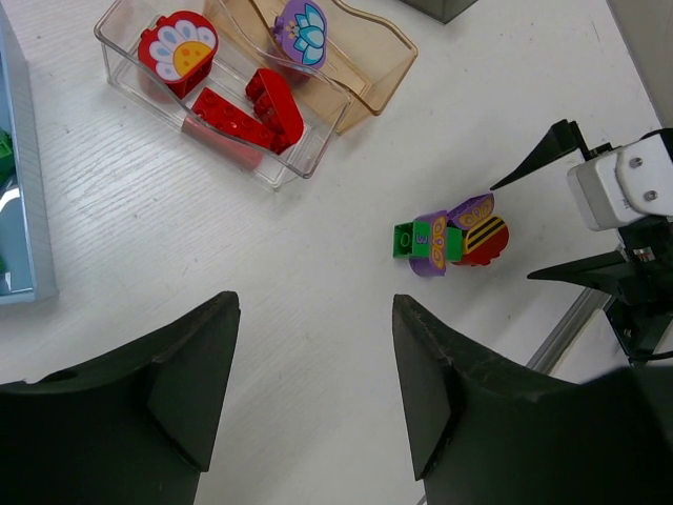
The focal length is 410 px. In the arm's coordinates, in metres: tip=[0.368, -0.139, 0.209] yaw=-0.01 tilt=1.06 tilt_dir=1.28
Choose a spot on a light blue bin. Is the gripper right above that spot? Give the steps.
Light blue bin: pixel (34, 249)
Going straight down, the gripper lands at: (213, 303)
Error right in the picture ≈ -0.110 m
Error up in the picture ≈ 0.029 m
Picture right, in the arm's axes = (cos(yaw), sin(yaw)) = (cos(-0.01), sin(-0.01)) = (1.000, -0.010)
Picture up, in the arm's axes = (-sin(yaw), cos(yaw)) = (0.010, 1.000)
Move = error right · picture right + error up · picture up = -0.110 · (1.000, -0.010) + 0.029 · (0.010, 1.000) = (-0.110, 0.030) m
Target = tip + move = (0.368, -0.139) + (-0.110, 0.030) = (0.258, -0.109) m
Length of the move = √((-0.110)² + 0.030²) = 0.114 m
Lined up (within 0.02 m)? 0.114 ≥ 0.02, so no
